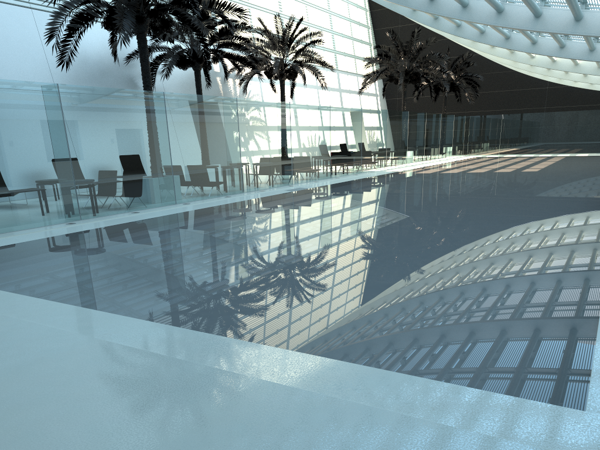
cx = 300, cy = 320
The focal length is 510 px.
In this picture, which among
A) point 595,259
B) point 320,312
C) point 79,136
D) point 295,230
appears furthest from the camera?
point 79,136

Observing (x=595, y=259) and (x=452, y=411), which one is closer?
(x=452, y=411)

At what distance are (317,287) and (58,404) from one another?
3060 millimetres

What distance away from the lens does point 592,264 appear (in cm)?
609

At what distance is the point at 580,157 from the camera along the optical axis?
30.3 meters

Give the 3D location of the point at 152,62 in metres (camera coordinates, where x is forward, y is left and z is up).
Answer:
(19.41, 5.62, 9.79)

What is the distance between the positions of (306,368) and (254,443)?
3.26 feet

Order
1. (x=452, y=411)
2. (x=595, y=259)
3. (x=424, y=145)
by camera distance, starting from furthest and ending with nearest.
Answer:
(x=424, y=145), (x=595, y=259), (x=452, y=411)

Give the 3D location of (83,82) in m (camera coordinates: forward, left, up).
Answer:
(17.71, 7.50, 8.24)

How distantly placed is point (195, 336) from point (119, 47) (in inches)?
747

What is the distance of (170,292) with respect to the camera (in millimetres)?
5514

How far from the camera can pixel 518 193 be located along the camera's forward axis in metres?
13.4

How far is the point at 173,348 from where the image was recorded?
3944 mm

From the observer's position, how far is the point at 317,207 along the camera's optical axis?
12.0 meters

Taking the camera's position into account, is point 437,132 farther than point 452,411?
Yes

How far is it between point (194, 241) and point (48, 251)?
87.8 inches

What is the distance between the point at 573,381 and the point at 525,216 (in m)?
7.32

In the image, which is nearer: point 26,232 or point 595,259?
point 595,259

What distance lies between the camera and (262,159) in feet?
52.4

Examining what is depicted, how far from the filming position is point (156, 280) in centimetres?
603

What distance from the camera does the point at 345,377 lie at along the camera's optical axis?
11.2 feet

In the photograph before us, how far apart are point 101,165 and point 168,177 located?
200cm

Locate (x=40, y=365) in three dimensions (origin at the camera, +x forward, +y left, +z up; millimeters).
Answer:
(3658, 1861, -328)
